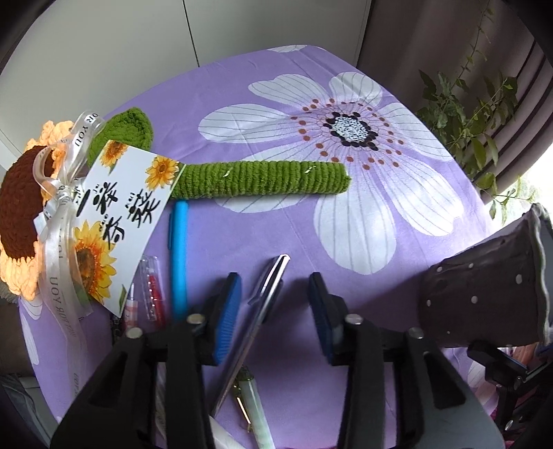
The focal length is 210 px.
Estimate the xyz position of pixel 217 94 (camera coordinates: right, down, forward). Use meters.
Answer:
(-0.066, -0.145, 0.194)

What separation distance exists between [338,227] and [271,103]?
13.8cm

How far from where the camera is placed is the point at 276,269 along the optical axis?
0.12m

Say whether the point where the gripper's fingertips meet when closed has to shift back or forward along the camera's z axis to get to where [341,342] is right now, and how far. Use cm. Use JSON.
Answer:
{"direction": "back", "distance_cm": 6.1}

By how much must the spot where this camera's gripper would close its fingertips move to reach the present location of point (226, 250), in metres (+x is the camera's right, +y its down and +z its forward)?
(-0.033, -0.019, 0.002)

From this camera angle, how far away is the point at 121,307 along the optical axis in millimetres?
97

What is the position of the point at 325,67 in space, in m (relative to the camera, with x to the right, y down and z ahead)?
(0.064, -0.209, 0.219)

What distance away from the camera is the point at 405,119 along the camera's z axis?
183 mm

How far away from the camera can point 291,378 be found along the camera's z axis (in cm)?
10.2

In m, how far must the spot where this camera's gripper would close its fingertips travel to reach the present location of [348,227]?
0.06

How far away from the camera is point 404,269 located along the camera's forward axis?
0.13m

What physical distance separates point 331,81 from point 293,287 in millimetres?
230

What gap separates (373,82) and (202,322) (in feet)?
0.99

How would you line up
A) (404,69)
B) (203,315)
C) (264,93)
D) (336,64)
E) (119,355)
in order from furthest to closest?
1. (404,69)
2. (336,64)
3. (264,93)
4. (203,315)
5. (119,355)

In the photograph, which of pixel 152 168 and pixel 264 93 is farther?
pixel 264 93

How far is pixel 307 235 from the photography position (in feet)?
0.45

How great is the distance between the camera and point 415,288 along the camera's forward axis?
0.12 m

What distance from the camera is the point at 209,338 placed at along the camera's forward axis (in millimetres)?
70

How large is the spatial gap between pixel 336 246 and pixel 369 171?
0.234 feet

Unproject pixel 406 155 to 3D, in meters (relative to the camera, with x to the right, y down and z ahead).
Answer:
(0.121, -0.066, 0.165)

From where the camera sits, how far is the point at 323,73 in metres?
0.21

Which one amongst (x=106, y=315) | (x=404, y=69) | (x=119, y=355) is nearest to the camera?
(x=119, y=355)

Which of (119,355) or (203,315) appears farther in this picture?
(203,315)

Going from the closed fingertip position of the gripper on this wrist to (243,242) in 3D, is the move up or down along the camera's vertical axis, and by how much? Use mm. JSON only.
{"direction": "up", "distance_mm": 24}

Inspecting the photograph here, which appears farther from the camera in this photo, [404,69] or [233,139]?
[404,69]

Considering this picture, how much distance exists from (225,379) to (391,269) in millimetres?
127

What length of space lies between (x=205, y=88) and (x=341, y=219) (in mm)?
210
